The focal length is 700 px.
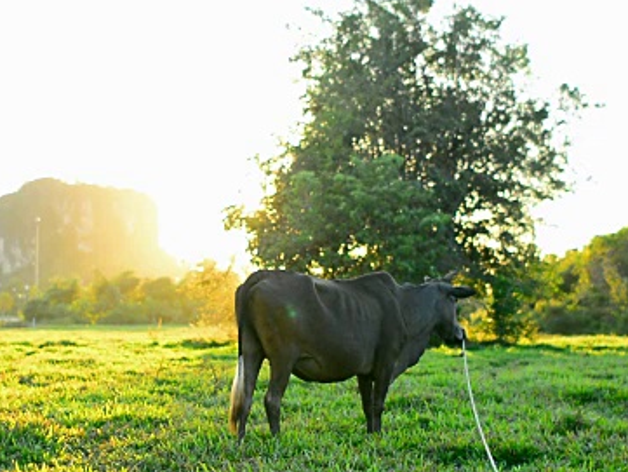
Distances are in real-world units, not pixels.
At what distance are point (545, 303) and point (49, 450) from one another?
144 ft

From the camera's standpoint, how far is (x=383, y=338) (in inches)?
306

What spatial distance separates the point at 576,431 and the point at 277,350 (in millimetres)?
3522

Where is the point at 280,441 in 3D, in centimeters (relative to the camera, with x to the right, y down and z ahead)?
(-32, 197, 663)

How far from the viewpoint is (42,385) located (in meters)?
11.6

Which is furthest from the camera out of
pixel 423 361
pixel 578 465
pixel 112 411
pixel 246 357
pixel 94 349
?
pixel 94 349

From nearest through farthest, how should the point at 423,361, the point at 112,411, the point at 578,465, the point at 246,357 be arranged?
the point at 578,465 < the point at 246,357 < the point at 112,411 < the point at 423,361

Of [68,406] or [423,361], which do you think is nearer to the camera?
[68,406]

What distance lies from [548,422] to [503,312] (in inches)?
682

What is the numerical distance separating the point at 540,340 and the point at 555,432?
2326cm

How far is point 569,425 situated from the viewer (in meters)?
8.03

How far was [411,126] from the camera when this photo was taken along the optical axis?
24.4 metres

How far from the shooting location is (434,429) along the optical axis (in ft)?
25.2

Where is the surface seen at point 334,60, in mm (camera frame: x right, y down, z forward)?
(703, -6061, 24425)

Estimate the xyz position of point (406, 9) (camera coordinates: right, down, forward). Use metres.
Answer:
(3.17, -7.83, 24.70)

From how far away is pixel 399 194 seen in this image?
2056 centimetres

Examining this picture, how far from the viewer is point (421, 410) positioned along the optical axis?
9180 millimetres

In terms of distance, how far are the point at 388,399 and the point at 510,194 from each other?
16040mm

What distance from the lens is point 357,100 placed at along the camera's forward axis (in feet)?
76.8

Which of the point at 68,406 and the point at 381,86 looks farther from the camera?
the point at 381,86

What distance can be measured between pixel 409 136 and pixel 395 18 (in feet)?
13.7

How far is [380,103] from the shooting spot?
24011 millimetres

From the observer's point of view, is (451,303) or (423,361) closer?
(451,303)
